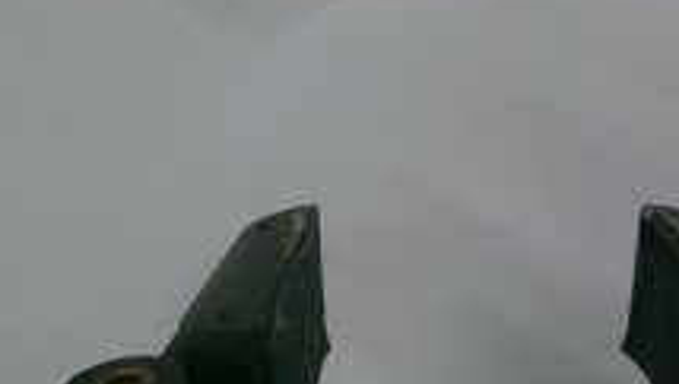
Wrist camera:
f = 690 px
<question>Check whether the distance from the camera to the surface at (30, 128) exceeds 4 inches.</question>
<answer>Yes.</answer>
<question>How far away from the viewer does the surface at (560, 49) sit? In inches, please.</question>
<answer>7.1 inches.</answer>
<question>How far back from the lens is the surface at (677, 280)? In inches, please.</question>
<answer>3.2 inches.</answer>
<question>Estimate the distance from the camera to the surface at (582, 182). In inches, please.</question>
<answer>6.2 inches.</answer>
<question>Is the surface at (210, 382) nearer the camera than the surface at (344, 93), or is it the reverse?</question>
<answer>The surface at (210, 382).</answer>
<question>Under 3.7 inches from the camera, the surface at (204, 55)?</question>
<answer>No.</answer>
